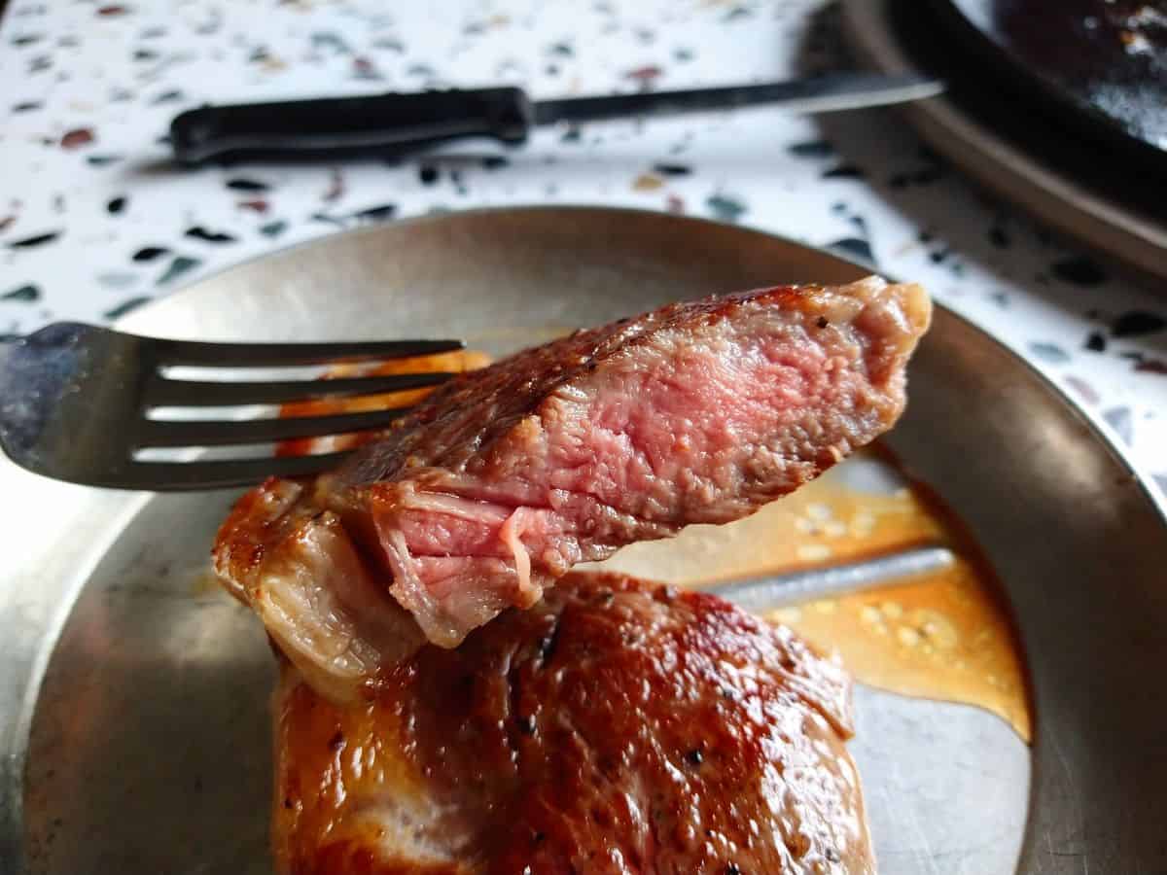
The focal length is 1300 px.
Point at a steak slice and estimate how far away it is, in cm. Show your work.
Pixel: (589, 453)
Edge pixels: (228, 581), (928, 319)
Apparent size = sqrt((928 - 228)**2 + (581 - 319)**2) = 747 px
Real size ~ 10.3 cm
Distance = focal length * real size / apparent size = 1300 * 10.3 / 747 = 17.9 cm
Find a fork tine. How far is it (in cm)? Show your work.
Pixel: (290, 352)
Edge pixels: (154, 355), (462, 348)
Apparent size = sqrt((462 - 154)**2 + (355 - 348)**2) = 308 px
Real size ~ 5.2 cm
Distance = focal length * real size / apparent size = 1300 * 5.2 / 308 = 21.9 cm
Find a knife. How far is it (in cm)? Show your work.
Pixel: (491, 113)
Edge pixels: (170, 136), (940, 84)
Apparent size = sqrt((940 - 170)**2 + (136 - 84)**2) = 772 px
Real size ~ 17.9 cm
Distance = focal length * real size / apparent size = 1300 * 17.9 / 772 = 30.1 cm
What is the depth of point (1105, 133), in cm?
27.4
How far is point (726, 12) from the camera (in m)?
0.384
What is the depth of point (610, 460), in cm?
17.6
